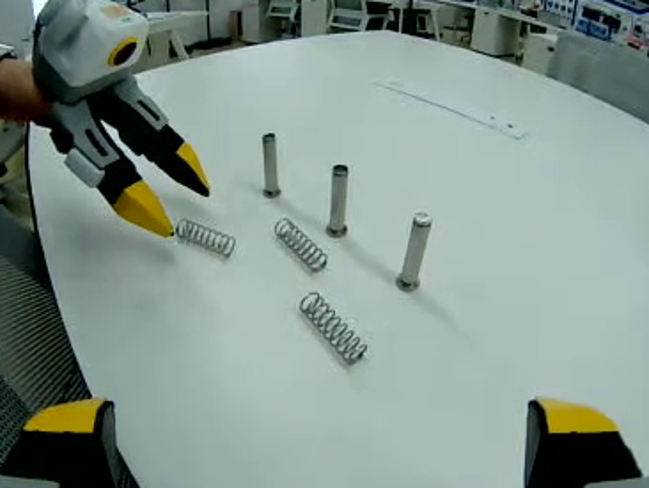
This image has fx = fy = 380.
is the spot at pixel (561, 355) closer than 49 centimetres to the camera yes
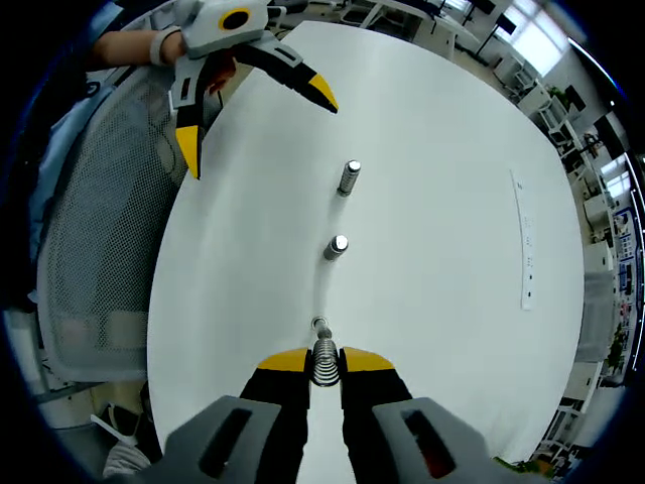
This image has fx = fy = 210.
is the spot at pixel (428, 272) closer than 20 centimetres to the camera no
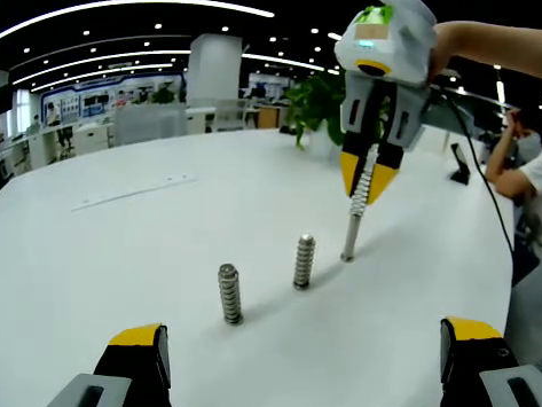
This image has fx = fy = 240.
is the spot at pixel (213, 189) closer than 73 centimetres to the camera yes
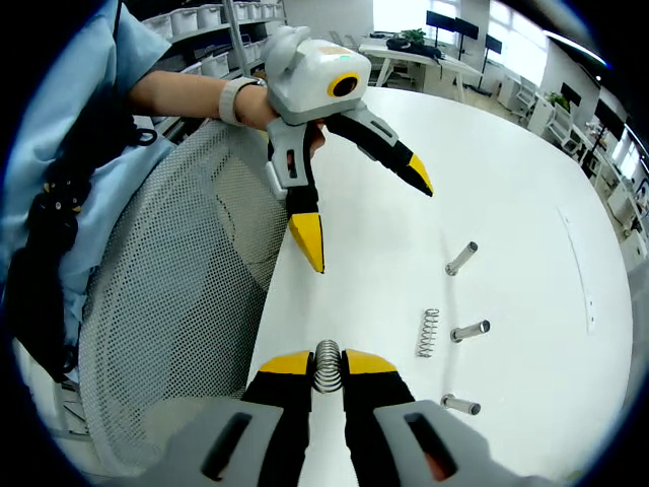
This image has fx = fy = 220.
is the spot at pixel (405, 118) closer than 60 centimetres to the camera yes
